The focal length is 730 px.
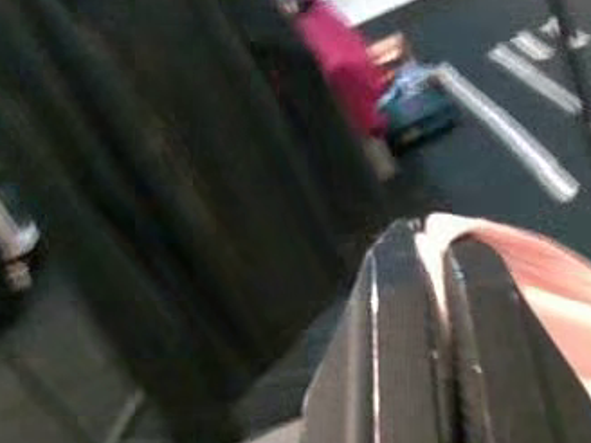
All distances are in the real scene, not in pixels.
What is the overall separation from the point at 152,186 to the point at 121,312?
146 millimetres

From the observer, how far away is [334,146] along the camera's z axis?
1008 mm

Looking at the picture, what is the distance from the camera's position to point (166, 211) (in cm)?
86.5

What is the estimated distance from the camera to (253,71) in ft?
2.994

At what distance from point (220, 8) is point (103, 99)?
0.620ft

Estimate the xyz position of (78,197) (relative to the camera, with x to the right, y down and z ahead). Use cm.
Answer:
(-23.7, -2.8, 83.1)

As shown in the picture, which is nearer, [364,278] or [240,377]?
[364,278]

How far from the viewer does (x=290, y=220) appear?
0.974 meters

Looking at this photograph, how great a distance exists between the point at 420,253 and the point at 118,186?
782mm

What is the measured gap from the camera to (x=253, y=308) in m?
0.924

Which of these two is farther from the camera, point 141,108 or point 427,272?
point 141,108

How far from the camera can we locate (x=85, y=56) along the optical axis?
807 millimetres

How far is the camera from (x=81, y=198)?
0.833m

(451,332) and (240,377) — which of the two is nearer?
(451,332)

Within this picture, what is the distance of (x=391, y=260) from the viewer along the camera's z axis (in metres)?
0.094

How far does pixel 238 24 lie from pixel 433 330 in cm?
87.3

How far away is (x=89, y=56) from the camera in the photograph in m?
0.808

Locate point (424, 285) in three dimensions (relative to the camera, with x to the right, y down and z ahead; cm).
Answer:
(1.5, 0.8, 8.8)

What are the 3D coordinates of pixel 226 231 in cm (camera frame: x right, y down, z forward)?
(-8.2, 1.1, 90.1)
